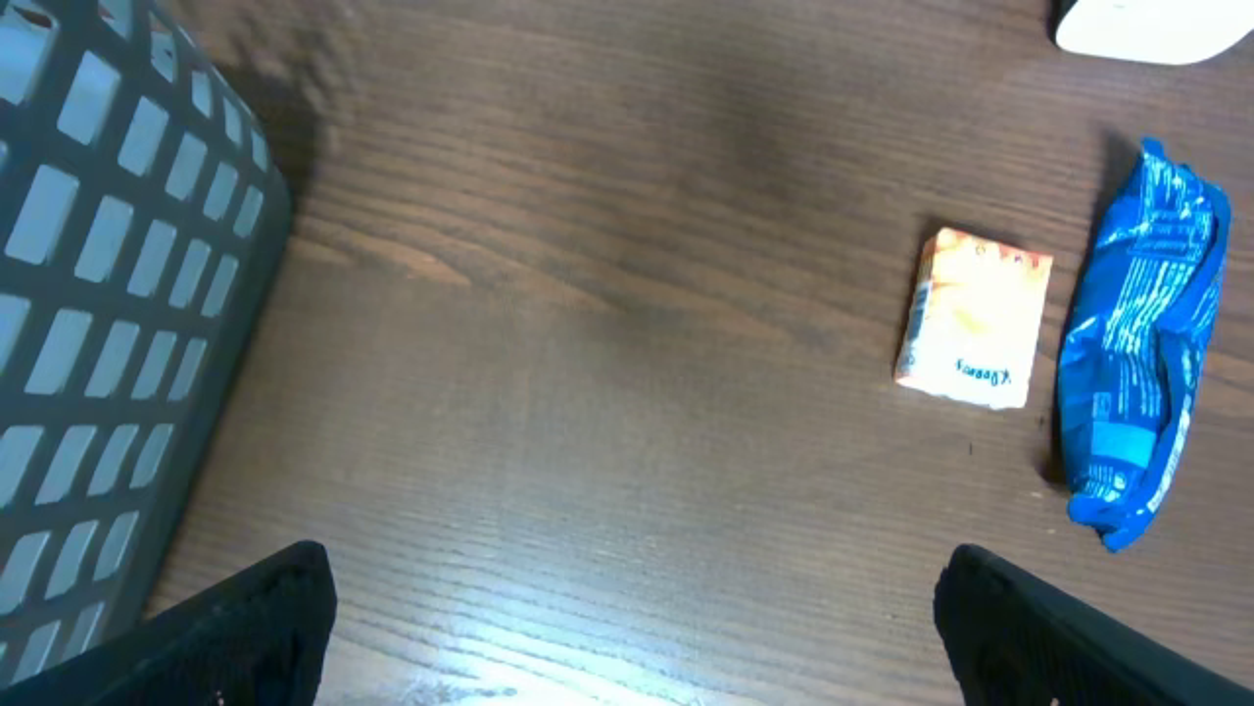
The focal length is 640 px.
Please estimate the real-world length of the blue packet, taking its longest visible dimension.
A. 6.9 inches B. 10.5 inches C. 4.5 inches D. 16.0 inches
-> A
